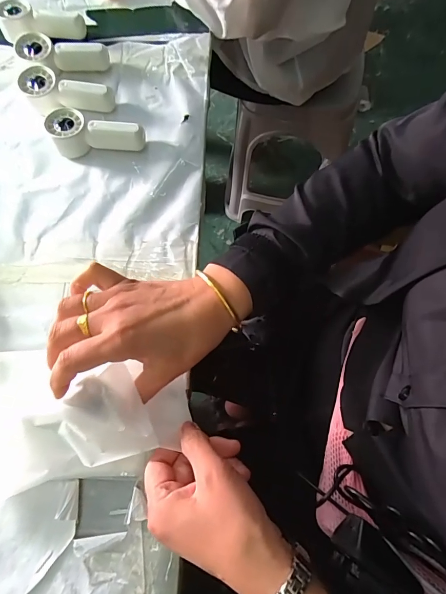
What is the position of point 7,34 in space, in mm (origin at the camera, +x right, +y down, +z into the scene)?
(-292, -357, 492)

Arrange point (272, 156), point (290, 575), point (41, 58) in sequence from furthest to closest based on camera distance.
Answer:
point (272, 156) → point (41, 58) → point (290, 575)

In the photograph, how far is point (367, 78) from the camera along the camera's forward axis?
137.5cm

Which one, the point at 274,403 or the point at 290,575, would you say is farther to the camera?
the point at 274,403

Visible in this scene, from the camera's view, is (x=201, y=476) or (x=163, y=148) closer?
(x=201, y=476)

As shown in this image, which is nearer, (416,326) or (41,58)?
(416,326)

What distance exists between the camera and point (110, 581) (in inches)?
11.64

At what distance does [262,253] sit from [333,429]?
196 mm

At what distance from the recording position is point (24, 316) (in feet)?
1.22

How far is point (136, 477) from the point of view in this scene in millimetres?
318

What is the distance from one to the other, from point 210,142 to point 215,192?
20.5 cm

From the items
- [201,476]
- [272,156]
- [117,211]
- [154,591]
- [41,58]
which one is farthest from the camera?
[272,156]

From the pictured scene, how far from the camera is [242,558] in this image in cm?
23.0

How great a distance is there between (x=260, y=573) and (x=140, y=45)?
23.81 inches

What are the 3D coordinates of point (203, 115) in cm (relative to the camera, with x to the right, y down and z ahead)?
(-2.4, -22.9, 45.9)

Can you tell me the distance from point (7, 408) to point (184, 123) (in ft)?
1.21

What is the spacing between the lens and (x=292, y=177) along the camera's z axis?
126.6cm

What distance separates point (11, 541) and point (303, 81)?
31.62 inches

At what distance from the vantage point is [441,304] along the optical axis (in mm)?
213

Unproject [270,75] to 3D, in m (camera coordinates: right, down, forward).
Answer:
(0.090, -0.419, 0.686)

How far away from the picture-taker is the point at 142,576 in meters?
0.30

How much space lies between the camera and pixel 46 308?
374mm

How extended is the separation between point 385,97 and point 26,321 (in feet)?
5.02
